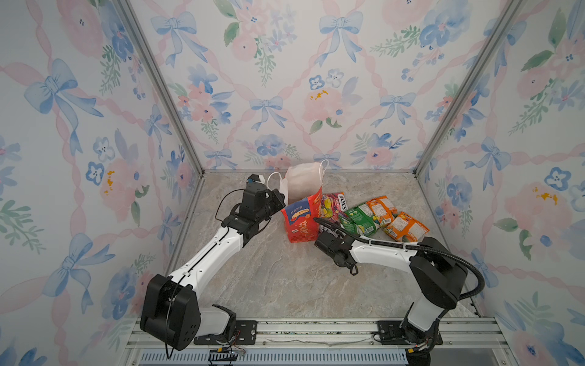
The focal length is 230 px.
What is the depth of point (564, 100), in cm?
58.1
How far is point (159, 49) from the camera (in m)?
0.812
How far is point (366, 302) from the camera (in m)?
0.821
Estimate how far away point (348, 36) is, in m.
0.795
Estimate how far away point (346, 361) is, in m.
0.711
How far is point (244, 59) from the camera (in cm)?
84.7
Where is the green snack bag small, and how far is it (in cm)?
(362, 215), 102.2 cm
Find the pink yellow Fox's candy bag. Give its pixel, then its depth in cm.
(333, 204), 106.3 cm
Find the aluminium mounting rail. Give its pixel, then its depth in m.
(280, 342), 0.741 m
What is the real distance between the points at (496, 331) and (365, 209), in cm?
60.4
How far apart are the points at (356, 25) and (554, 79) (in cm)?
57.6
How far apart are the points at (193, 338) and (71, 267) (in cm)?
35.9
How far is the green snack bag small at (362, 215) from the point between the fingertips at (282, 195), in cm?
40.7
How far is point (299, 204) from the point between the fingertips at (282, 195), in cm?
8.0
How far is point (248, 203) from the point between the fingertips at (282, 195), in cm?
22.9
